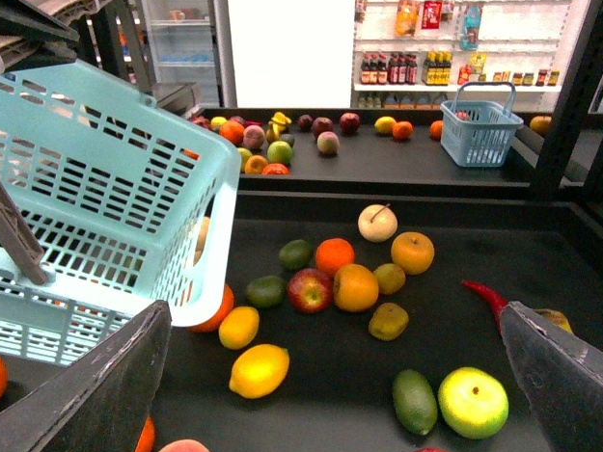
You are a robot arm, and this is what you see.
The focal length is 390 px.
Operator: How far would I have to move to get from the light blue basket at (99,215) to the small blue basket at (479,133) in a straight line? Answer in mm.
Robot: 1145 mm
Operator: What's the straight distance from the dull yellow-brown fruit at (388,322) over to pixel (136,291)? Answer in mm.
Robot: 391 mm
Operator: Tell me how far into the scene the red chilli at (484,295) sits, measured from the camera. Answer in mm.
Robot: 716 mm
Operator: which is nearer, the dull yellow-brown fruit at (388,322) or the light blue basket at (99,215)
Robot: the light blue basket
